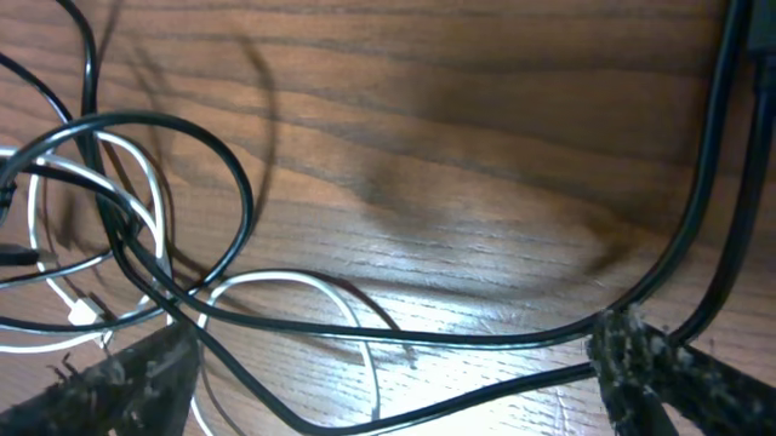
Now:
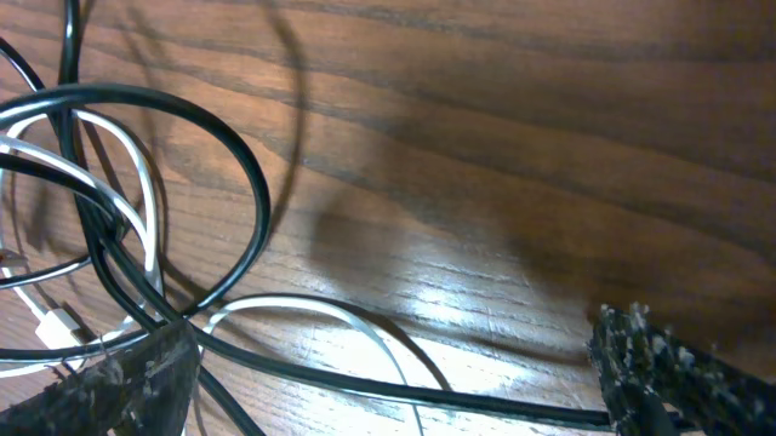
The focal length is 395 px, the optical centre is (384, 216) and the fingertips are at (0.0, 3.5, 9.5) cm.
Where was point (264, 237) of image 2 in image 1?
[249, 225]
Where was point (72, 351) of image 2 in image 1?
[102, 325]
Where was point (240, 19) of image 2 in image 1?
[223, 54]
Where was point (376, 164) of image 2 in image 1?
[332, 160]
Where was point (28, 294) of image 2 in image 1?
[60, 287]
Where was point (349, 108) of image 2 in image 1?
[310, 118]
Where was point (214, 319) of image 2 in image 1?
[214, 294]
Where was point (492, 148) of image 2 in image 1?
[417, 142]
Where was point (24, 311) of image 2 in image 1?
[57, 303]
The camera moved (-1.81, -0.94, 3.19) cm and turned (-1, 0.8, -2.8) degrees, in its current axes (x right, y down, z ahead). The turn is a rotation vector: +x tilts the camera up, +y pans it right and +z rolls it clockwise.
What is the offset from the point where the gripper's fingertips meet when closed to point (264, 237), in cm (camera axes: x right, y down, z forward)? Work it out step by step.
Same point in image 1: (249, 225)
Lens distortion: small
With the camera's turn undone = (249, 225) rotated by (1, -0.8, 2.8) degrees = (243, 211)
Shift in y = 211 - 237 = -26 px
Pixels from centre = 211 - 216 = -5 px
Depth = (focal length * move down - pixels from centre * move ahead) / shift = (395 * (-0.94) - (-5) * 3.19) / (-26) = (-371.3 - (-15.95)) / (-26) = -355.35 / (-26) = 13.7 cm
Right of the camera = (x - centre x) * depth / focal length = (264 - 384) * 13.7 / 395 = -4.2 cm
Down from the camera = (y - centre y) * depth / focal length = (237 - 216) * 13.7 / 395 = 0.7 cm
Offset = (right, down, depth) - fingertips = (-4.2, 0.7, 13.7) - (0.0, 3.5, 9.5) = (-4.2, -2.8, 4.2) cm
Between the fingers? no
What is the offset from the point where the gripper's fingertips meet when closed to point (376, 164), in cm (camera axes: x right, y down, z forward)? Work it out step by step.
Same point in image 1: (332, 160)
Lens distortion: small
With the camera's turn undone = (332, 160) rotated by (1, -0.8, 2.8) degrees = (329, 150)
Shift in x = 329 - 376 = -47 px
Pixels from centre = 329 - 384 = -55 px
Depth = (focal length * move right - pixels from centre * move ahead) / shift = (395 * (-1.81) - (-55) * 3.19) / (-47) = (-714.95 - (-175.45)) / (-47) = -539.5 / (-47) = 11.5 cm
Right of the camera = (x - centre x) * depth / focal length = (376 - 384) * 11.5 / 395 = -0.2 cm
Down from the camera = (y - centre y) * depth / focal length = (164 - 216) * 11.5 / 395 = -1.5 cm
Offset = (right, down, depth) - fingertips = (-0.2, -1.5, 11.5) - (0.0, 3.5, 9.5) = (-0.2, -5.0, 2.0) cm
Between the fingers? no
